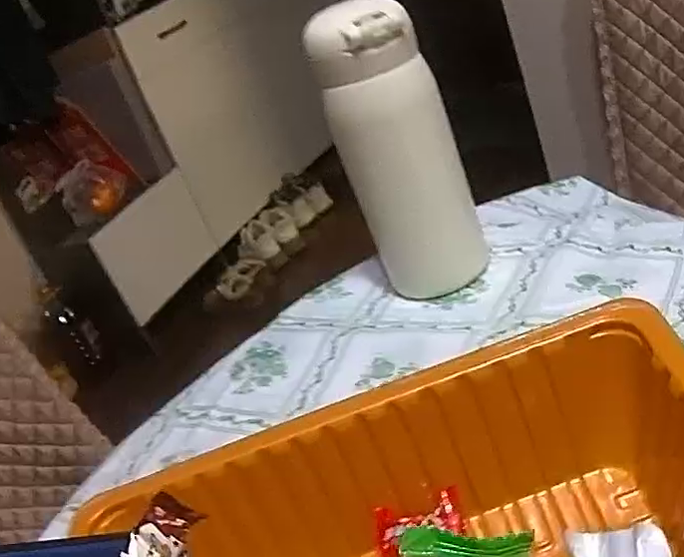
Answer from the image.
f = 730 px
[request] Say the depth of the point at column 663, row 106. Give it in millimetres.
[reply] 940 mm
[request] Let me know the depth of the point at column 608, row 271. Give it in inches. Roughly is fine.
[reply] 17 in
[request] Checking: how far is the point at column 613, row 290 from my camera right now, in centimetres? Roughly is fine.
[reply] 40 cm
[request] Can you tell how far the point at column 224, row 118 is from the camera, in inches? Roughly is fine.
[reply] 94 in
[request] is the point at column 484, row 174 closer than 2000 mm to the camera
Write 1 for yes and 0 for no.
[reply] 0
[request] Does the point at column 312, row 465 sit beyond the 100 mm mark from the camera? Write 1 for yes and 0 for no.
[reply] 1
